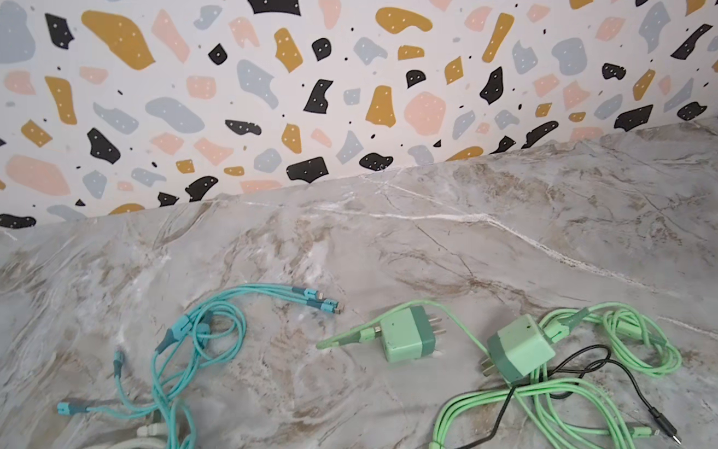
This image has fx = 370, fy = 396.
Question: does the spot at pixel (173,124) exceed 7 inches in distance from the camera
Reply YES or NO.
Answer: YES

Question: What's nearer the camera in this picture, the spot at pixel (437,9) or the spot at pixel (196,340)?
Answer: Of the spot at pixel (437,9) and the spot at pixel (196,340), nearest the camera position is the spot at pixel (196,340).

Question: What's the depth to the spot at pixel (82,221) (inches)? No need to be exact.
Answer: The range from the camera to the spot at pixel (82,221) is 19 inches.

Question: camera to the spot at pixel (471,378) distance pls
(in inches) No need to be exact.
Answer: The camera is separated from the spot at pixel (471,378) by 13 inches.

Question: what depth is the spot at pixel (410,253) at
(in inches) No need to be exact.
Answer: The camera is separated from the spot at pixel (410,253) by 17 inches.

